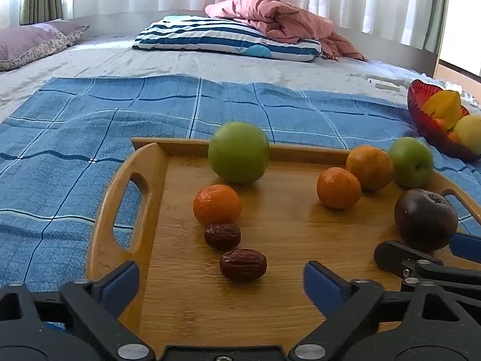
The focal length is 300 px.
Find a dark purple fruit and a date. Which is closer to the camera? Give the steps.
Dark purple fruit: pixel (426, 218), depth ≈ 20.6 cm
Date: pixel (242, 264), depth ≈ 18.5 cm
Compare the depths: 18.5 < 20.6
Closer to the camera: date
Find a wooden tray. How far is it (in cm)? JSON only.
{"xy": [278, 313], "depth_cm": 17.6}
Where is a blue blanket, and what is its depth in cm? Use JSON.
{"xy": [23, 187], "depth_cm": 25.8}
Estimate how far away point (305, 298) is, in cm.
18.5
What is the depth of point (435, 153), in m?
0.412
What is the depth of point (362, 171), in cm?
27.9
